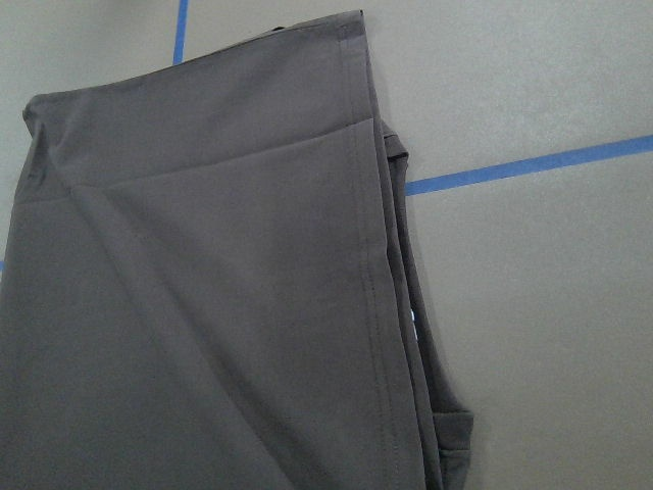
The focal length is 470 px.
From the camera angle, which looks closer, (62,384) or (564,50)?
(564,50)

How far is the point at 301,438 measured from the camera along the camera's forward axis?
276 millimetres

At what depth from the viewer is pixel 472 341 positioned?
10.54 inches

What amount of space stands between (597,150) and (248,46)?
291mm

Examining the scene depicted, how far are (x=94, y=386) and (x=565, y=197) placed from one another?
13.23 inches

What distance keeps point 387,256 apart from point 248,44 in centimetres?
24.3

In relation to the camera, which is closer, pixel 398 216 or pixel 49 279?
pixel 398 216

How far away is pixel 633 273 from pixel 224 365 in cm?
24.6

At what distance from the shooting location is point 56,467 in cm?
31.9

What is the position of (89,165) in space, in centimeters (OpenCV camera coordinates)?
(-21.1, -6.9, 41.8)

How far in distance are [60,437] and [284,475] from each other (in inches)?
6.66

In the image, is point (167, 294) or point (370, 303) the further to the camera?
point (167, 294)

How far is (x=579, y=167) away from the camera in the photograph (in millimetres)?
284

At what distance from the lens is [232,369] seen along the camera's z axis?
0.997ft

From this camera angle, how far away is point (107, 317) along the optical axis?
0.350 meters

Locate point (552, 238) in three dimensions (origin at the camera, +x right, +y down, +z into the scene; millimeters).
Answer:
(131, -3, 275)

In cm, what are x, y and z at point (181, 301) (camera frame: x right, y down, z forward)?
(-10.4, 4.1, 33.4)

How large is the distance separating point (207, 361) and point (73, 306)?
0.131 meters

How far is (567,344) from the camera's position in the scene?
0.252 metres

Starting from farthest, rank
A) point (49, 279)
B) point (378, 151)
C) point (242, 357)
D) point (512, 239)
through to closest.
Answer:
point (49, 279) → point (378, 151) → point (242, 357) → point (512, 239)

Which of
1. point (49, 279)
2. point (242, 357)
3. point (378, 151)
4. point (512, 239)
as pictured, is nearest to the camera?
point (512, 239)

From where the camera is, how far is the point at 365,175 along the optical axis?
326 mm

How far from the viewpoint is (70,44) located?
50.3cm
